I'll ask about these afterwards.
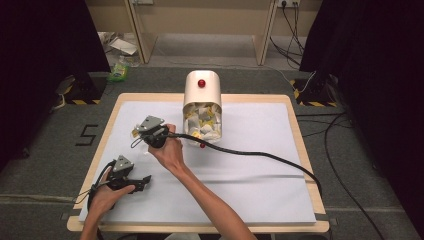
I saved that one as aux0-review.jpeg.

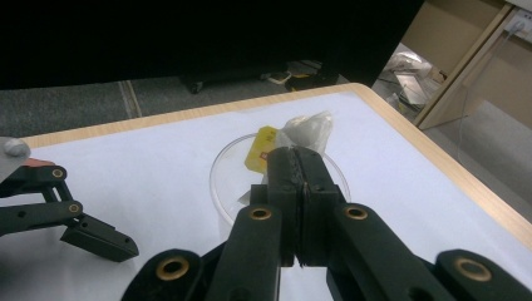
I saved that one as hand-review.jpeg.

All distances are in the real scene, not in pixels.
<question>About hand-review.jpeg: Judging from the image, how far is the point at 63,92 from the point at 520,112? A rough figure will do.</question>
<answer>about 2.0 m</answer>
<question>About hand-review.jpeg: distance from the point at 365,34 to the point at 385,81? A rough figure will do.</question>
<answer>about 0.7 m</answer>
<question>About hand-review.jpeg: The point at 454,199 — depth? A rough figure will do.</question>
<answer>about 0.3 m</answer>
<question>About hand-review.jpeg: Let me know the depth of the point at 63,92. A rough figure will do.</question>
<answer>about 1.1 m</answer>
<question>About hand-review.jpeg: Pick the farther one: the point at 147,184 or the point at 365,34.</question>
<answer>the point at 365,34</answer>
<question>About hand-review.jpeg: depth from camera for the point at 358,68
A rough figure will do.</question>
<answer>about 1.4 m</answer>
